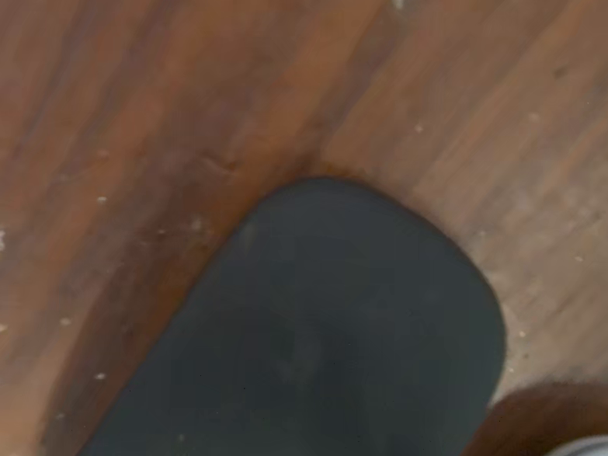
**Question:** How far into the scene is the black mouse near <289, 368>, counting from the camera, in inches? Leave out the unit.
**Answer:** 4.2

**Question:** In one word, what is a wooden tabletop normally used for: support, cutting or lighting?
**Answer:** Support

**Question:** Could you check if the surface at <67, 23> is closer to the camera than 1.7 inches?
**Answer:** no

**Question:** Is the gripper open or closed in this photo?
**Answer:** It can't be told, because no gripper fingers are clearly visible.

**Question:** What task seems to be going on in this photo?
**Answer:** The task isn't clear, but the camera is close above a dark rounded object on a brown surface.

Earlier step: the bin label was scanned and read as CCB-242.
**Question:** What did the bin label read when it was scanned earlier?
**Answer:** CCB-242

